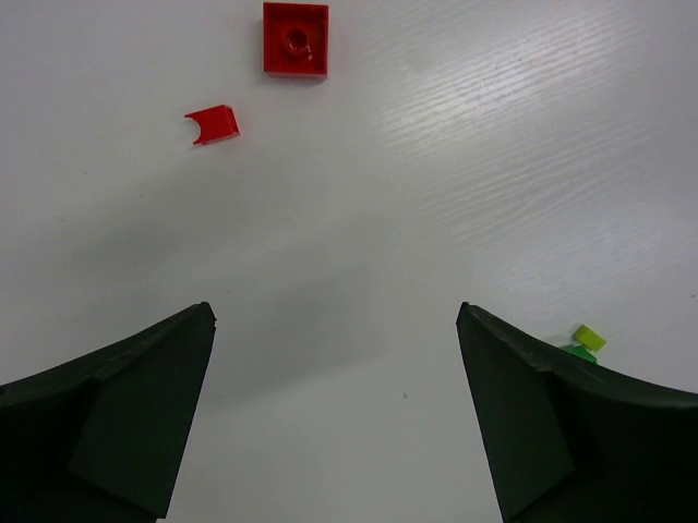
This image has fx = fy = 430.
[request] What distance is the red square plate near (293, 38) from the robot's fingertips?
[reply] around 0.148 m
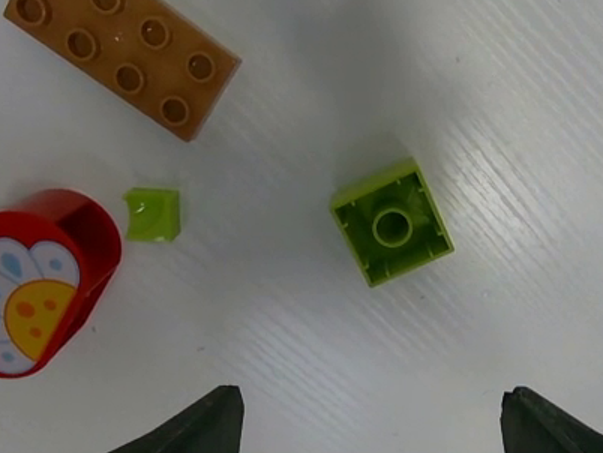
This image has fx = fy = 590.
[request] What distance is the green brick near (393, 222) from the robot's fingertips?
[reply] around 0.074 m
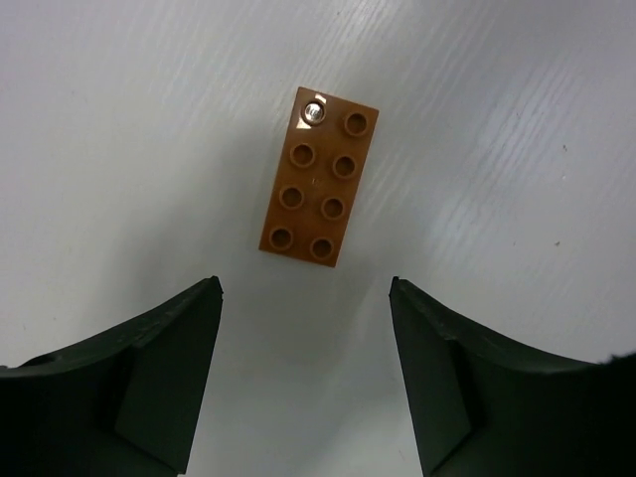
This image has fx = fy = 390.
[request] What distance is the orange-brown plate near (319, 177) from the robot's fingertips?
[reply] around 0.042 m
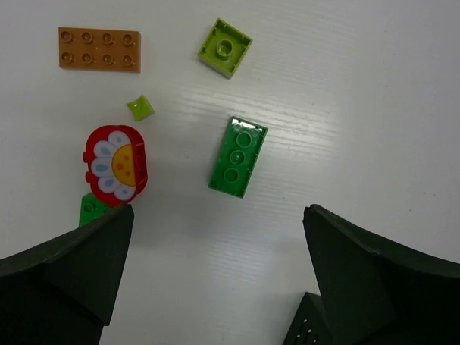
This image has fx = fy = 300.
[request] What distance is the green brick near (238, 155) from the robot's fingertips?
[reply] around 0.114 m
